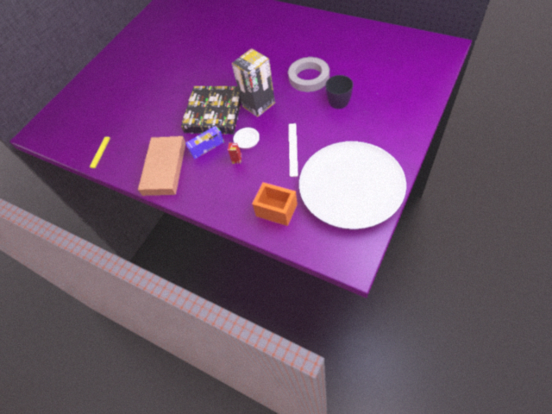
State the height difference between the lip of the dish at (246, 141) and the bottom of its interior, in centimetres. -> 1.0 cm
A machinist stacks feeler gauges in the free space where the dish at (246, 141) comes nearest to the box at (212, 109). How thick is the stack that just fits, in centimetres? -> 1.2 cm
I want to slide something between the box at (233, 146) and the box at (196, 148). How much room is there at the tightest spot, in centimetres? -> 5.8 cm
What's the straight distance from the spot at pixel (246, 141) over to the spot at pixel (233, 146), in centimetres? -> 8.2 cm
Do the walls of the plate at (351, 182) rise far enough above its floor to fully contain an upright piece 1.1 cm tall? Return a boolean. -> True
